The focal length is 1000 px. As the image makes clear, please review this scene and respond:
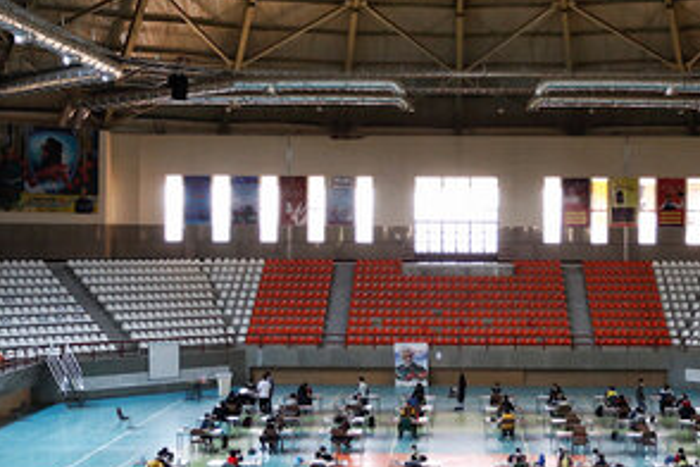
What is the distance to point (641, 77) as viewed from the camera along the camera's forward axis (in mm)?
37330

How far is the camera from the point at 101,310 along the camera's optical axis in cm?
4617

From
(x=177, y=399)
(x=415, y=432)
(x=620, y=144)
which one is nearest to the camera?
(x=415, y=432)

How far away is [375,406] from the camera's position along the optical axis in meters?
37.7

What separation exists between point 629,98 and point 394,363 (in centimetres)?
1529

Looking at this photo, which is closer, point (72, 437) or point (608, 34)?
point (72, 437)

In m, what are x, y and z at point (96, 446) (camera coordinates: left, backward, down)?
(7.52, -30.82, 6.39)

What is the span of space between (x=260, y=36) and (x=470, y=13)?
30.7ft

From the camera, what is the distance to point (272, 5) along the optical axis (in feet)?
145

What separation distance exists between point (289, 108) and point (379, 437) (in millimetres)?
23584

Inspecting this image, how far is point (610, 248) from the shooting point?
51.7 metres

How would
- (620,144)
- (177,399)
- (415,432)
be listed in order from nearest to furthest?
(415,432) < (177,399) < (620,144)

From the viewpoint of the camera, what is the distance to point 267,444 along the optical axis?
28.9 meters

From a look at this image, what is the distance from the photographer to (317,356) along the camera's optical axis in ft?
146

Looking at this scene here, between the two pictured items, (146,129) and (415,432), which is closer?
(415,432)

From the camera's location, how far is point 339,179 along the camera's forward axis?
52.3 meters

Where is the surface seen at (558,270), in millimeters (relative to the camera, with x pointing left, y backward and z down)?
(-10686, -50582, 1891)

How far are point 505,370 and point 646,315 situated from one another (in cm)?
801

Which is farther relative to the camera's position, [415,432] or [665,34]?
[665,34]

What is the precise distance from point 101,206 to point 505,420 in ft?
89.3

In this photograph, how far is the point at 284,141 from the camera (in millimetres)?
52329

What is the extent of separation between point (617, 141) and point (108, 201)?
2586 cm

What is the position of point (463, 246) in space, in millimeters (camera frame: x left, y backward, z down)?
(-5932, -51977, 686)
